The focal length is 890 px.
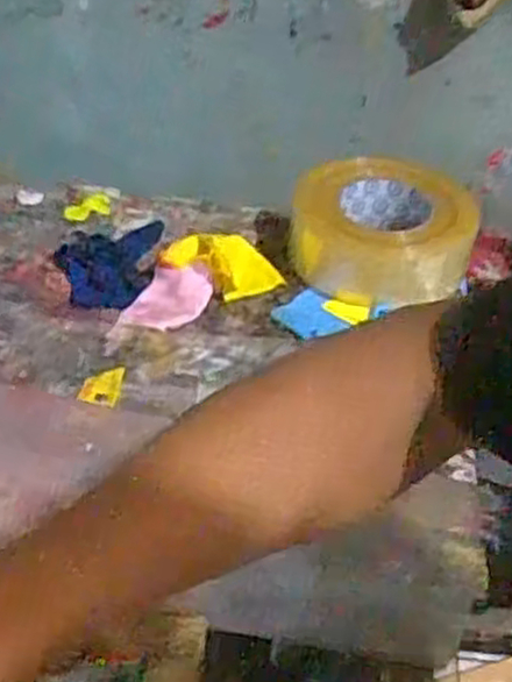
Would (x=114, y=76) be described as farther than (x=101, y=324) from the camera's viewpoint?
Yes

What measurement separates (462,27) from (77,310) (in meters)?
0.587

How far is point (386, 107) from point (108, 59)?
1.226 ft

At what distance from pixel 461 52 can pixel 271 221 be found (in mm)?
454

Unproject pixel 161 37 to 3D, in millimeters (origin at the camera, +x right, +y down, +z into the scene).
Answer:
(-118, -374, 1173)

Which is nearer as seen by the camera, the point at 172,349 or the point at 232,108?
the point at 172,349

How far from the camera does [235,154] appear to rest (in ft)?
4.663

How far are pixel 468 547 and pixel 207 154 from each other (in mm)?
986

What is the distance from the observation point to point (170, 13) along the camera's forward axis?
43.76 inches

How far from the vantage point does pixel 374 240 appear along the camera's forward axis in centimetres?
70.4

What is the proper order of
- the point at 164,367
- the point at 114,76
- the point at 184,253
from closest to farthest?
the point at 164,367, the point at 184,253, the point at 114,76

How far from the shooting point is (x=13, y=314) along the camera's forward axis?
68.9cm

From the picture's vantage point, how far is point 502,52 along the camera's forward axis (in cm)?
115.7

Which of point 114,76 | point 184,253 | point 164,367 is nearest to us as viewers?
point 164,367

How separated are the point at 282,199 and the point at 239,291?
79.9cm

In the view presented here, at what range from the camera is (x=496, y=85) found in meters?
1.209

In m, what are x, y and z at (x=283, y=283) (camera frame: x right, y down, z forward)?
(0.023, -0.045, 0.738)

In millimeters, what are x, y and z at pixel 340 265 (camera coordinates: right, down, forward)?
(67, -57, 714)

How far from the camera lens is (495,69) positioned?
1.179 metres

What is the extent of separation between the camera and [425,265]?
28.19 inches

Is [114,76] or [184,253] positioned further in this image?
[114,76]

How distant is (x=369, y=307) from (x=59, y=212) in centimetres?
28.6

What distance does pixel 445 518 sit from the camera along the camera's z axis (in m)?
0.565
